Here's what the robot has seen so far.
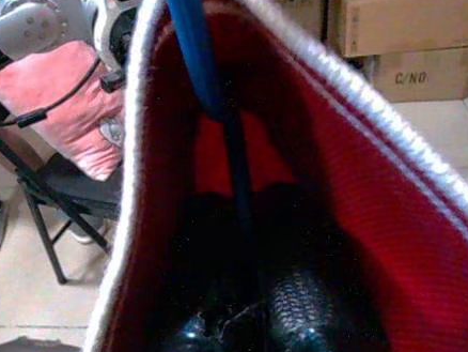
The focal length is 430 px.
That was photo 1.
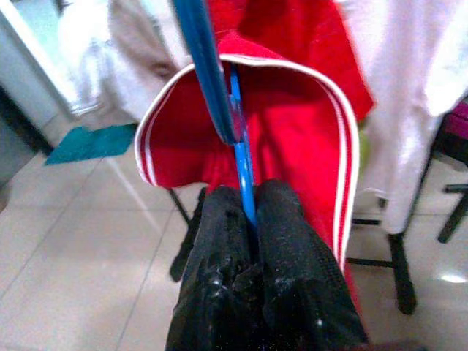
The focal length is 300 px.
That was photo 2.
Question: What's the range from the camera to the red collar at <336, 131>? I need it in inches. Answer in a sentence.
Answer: It's 4.5 in away.

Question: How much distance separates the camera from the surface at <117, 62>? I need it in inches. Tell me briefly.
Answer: Around 19.2 in.

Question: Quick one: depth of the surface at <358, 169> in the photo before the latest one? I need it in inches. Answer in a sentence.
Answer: I'd estimate 2.7 in.

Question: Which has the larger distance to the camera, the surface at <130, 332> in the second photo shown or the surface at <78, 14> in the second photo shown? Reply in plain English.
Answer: The surface at <130, 332> in the second photo shown, by depth.

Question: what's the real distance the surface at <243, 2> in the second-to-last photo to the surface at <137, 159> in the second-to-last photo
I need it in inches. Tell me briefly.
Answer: ~1.1 in

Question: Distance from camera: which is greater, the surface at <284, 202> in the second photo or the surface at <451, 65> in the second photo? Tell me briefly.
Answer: Farther: the surface at <451, 65> in the second photo

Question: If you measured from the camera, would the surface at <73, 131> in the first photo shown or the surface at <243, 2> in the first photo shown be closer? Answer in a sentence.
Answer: The surface at <243, 2> in the first photo shown is closer to the camera.

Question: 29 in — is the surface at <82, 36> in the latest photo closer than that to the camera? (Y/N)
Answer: Y.

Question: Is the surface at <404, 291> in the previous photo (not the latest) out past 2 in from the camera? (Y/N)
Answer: Y.

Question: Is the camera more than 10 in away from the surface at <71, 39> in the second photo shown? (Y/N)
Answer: Y.

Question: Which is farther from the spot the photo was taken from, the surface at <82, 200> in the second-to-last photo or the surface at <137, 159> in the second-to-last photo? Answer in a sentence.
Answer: The surface at <82, 200> in the second-to-last photo sits farther back.

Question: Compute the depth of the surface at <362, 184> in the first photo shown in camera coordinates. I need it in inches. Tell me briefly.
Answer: Close to 2.8 in.

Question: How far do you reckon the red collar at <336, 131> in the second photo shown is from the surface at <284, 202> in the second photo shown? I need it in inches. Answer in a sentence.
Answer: My estimate is 2.1 in.

